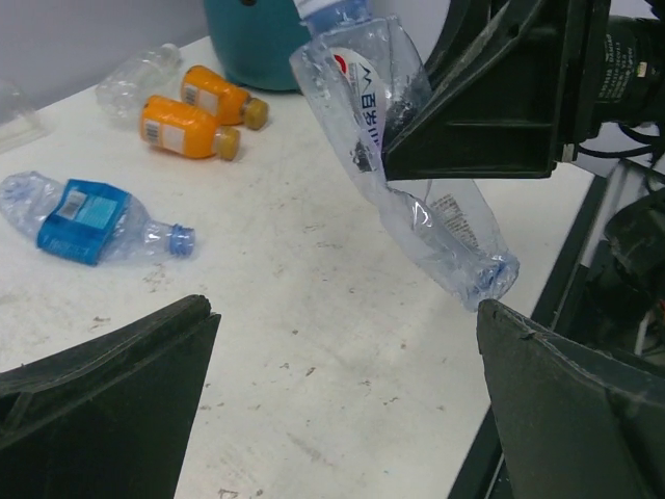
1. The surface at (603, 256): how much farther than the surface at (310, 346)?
0.097m
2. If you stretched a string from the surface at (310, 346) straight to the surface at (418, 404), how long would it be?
0.115m
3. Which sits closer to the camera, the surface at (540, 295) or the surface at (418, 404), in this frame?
the surface at (418, 404)
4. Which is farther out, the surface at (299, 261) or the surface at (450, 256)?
the surface at (299, 261)
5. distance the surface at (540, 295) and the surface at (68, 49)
0.715m
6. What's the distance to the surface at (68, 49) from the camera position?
0.656m
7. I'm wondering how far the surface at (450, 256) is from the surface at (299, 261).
0.306m
